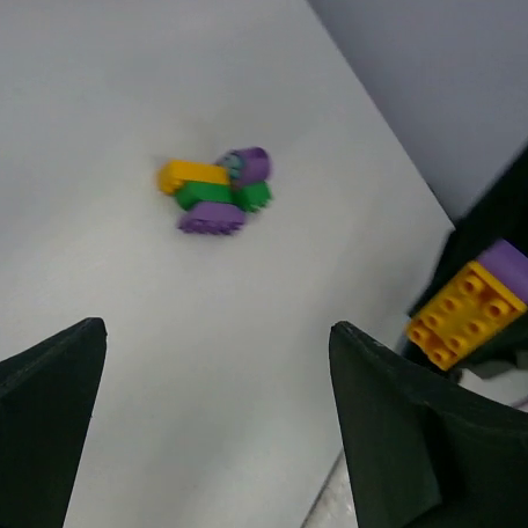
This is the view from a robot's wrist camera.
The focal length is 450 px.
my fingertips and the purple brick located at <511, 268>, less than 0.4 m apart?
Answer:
Yes.
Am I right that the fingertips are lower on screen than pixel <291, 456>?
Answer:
No.
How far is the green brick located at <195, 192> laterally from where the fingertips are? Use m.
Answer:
Left by 0.029 m.
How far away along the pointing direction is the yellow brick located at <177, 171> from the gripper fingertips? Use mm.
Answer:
262 mm.
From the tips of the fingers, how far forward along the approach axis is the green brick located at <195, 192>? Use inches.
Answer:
9.9 in.
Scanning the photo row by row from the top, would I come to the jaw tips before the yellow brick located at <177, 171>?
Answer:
No.
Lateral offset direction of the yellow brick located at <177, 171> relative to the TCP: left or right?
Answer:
Left.
